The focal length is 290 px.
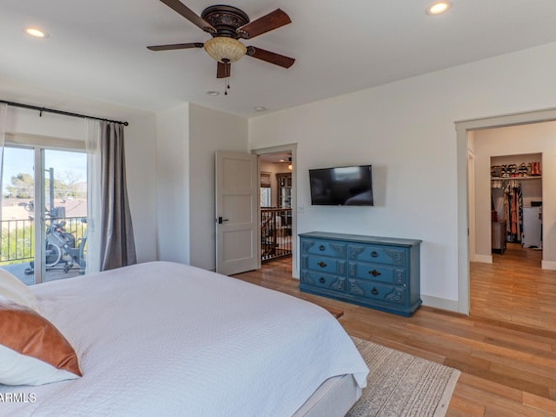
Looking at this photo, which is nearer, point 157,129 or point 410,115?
point 410,115

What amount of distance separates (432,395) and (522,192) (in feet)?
23.9

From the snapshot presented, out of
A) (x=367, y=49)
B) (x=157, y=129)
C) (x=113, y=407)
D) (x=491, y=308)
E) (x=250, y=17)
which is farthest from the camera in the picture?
(x=157, y=129)

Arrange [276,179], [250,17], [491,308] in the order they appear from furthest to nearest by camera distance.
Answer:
[276,179] > [491,308] > [250,17]

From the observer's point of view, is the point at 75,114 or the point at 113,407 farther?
the point at 75,114

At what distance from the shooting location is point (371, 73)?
336 cm

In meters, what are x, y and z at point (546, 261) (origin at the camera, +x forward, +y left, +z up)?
(5.03, -4.62, -0.91)

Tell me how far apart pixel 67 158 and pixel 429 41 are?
4567mm

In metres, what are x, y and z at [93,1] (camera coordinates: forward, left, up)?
(2.08, 1.31, 1.47)

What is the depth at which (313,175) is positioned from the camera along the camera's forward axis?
4.25 m

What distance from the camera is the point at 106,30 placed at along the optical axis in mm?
2439

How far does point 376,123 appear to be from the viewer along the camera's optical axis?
12.5 feet

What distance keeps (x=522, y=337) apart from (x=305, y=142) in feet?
11.2

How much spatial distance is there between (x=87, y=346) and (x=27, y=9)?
8.16 feet

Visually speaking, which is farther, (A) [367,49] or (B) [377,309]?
(B) [377,309]

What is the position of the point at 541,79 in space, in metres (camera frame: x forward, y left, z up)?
(2.77, -2.50, 1.22)

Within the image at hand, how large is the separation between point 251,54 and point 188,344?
2.03 meters

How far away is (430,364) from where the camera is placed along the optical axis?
228cm

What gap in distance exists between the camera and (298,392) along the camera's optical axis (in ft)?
4.31

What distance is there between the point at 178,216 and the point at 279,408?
147 inches

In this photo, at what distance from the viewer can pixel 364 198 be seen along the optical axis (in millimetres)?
3767

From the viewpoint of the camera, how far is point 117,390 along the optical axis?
3.08 feet

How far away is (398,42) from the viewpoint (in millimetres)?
2659
